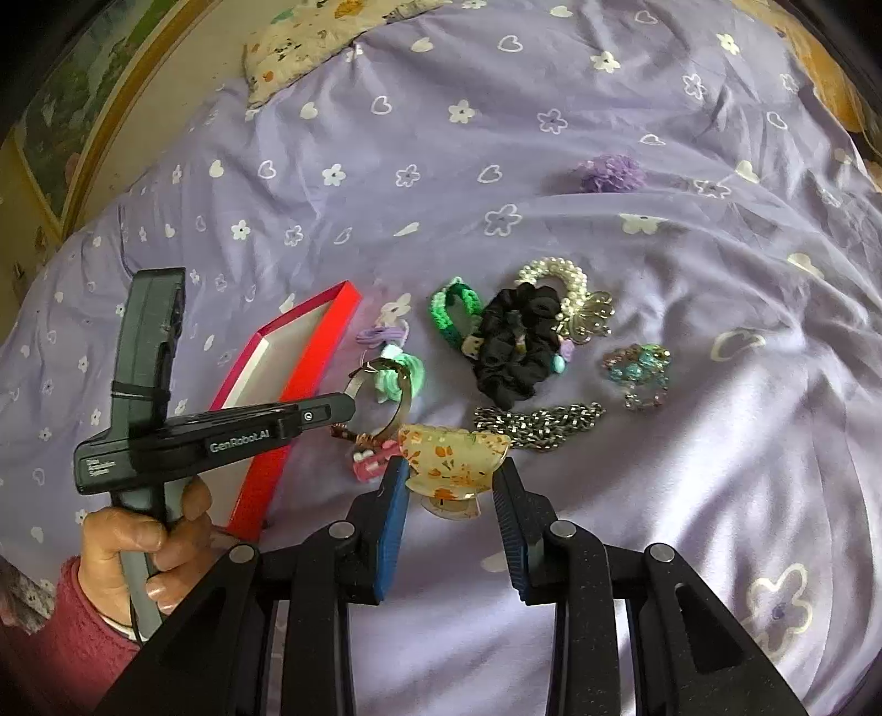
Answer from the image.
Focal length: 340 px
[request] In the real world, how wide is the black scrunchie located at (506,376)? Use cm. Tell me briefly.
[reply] Close to 4.4cm.
